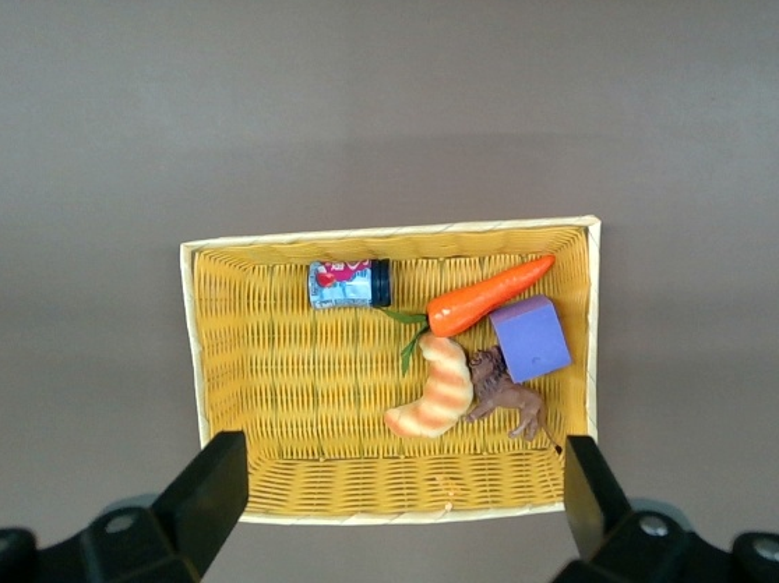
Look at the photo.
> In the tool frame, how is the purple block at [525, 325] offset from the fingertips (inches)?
Right: 3.5 inches, down: 2.1 inches and forward: 13.9 inches
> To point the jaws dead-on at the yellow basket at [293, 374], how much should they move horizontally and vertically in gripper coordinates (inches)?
Left: 5.8 inches and down: 4.7 inches
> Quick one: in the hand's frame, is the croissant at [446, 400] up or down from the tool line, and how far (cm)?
Down: 13.5 centimetres
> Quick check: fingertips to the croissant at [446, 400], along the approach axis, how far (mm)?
Roughly 366 millimetres
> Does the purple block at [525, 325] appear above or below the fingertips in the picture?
Above
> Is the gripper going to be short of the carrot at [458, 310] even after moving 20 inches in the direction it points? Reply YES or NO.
NO
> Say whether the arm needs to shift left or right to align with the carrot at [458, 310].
Right
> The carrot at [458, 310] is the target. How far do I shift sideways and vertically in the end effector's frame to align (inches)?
Right: 1.0 inches and down: 1.6 inches
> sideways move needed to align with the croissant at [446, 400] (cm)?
Right: 1.3 centimetres
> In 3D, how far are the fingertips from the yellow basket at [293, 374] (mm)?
Roughly 442 millimetres
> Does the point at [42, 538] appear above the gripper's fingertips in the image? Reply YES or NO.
NO
